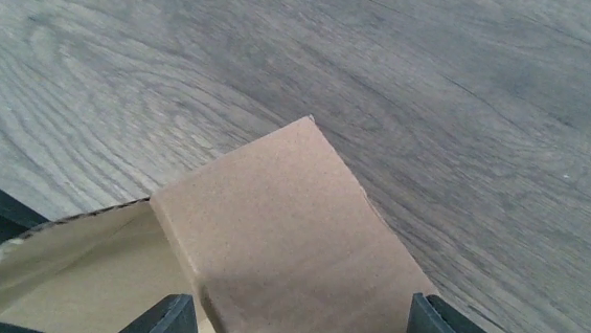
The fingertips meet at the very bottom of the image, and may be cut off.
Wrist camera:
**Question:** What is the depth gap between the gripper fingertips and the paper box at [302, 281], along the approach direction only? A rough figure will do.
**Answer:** 1 cm

